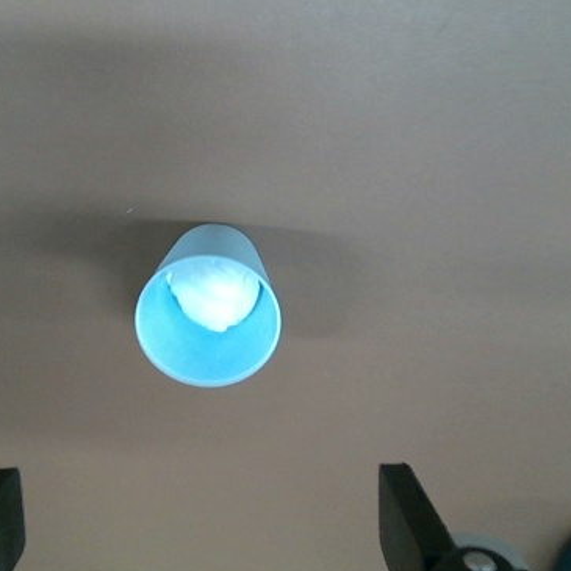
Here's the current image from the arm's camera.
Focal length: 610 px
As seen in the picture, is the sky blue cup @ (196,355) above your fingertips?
yes
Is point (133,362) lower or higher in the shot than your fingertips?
higher
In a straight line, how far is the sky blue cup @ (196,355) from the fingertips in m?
0.192 m
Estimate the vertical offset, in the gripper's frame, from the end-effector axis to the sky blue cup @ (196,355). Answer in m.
down by 0.023 m
